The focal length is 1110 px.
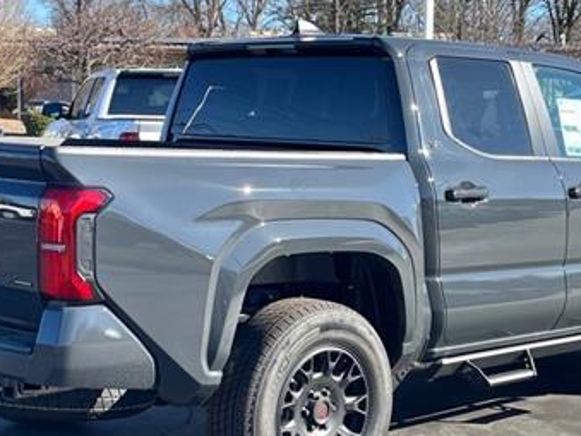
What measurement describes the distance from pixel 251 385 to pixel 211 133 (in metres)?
1.91

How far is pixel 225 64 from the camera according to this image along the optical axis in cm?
592

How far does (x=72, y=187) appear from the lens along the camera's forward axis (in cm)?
385

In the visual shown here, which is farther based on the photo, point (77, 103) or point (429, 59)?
point (77, 103)

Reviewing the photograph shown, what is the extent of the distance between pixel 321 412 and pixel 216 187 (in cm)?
114

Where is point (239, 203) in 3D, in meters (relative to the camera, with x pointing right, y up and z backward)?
(-0.20, 0.06, -4.25)

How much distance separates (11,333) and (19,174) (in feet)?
1.95

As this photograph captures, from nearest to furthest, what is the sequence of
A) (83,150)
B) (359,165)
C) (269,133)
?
1. (83,150)
2. (359,165)
3. (269,133)

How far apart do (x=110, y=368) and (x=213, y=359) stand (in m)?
0.45

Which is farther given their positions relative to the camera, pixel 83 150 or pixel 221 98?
pixel 221 98

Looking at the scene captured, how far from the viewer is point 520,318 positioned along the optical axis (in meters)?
5.40

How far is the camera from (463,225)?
508 cm

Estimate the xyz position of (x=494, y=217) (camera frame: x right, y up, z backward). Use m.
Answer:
(0.96, 0.00, -5.21)

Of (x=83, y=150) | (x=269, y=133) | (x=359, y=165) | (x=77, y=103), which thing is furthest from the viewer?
(x=77, y=103)

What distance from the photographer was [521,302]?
537 centimetres

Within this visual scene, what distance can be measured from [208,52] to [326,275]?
1.65 m

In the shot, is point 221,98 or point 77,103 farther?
point 77,103

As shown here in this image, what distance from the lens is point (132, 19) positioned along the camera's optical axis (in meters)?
37.6

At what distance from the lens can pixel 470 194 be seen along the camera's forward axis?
16.7 feet

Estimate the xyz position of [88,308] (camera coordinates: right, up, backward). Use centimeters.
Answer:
(-71, -32, -391)

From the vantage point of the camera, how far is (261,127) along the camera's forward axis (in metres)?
5.65

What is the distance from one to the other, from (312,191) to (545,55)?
1.90 metres

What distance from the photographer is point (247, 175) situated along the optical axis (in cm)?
430
